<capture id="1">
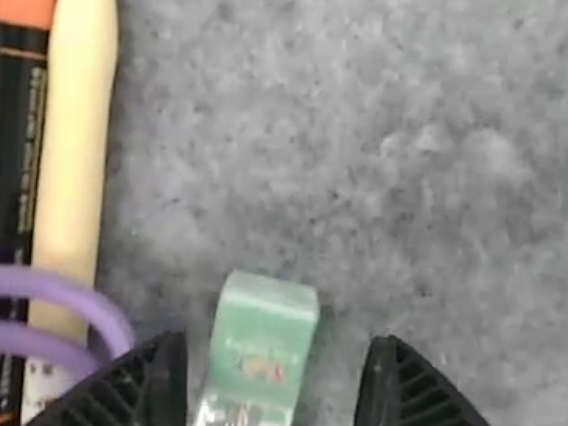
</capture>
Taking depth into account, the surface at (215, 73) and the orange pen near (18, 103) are 35 mm apart.
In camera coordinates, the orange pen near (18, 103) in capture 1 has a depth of 121 mm.
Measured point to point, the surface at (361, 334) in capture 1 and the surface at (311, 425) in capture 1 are 21 mm apart.
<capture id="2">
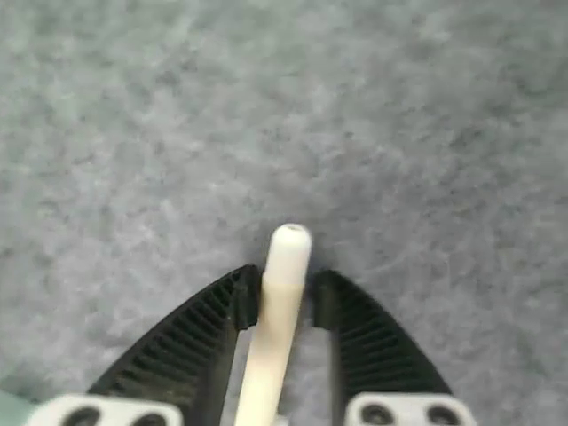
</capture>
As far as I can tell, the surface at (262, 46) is 105 mm from the camera.
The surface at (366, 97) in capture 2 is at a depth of 110 mm.
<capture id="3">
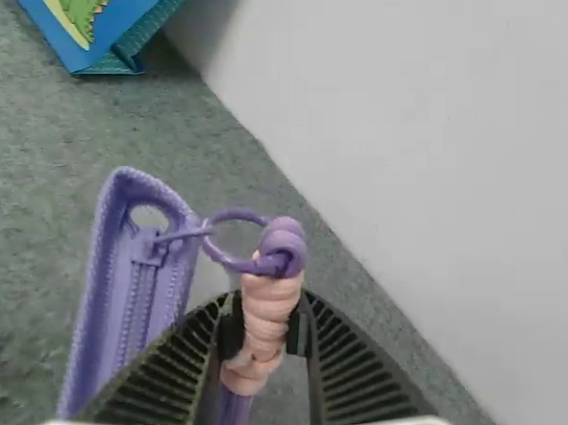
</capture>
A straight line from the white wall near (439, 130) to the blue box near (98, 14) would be 342 mm long.
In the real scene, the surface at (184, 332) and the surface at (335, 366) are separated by 38 mm, point to point.
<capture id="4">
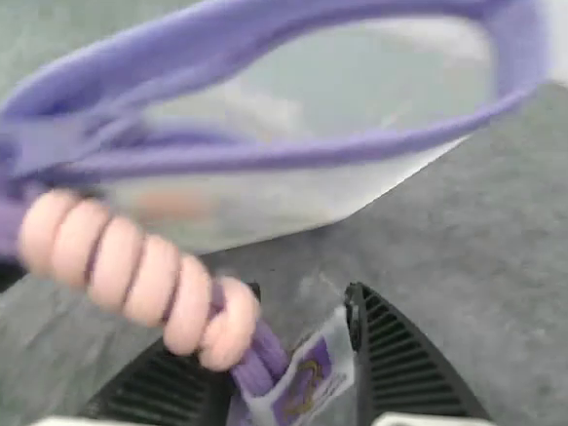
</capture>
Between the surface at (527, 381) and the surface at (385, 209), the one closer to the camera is the surface at (527, 381).
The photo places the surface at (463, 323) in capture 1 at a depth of 134 mm.
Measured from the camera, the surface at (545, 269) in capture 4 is 295 mm away.
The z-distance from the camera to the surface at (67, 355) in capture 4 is 236 mm.
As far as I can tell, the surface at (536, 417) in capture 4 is 240 mm from the camera.
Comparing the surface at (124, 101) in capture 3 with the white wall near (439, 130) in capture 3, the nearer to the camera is the white wall near (439, 130) in capture 3.
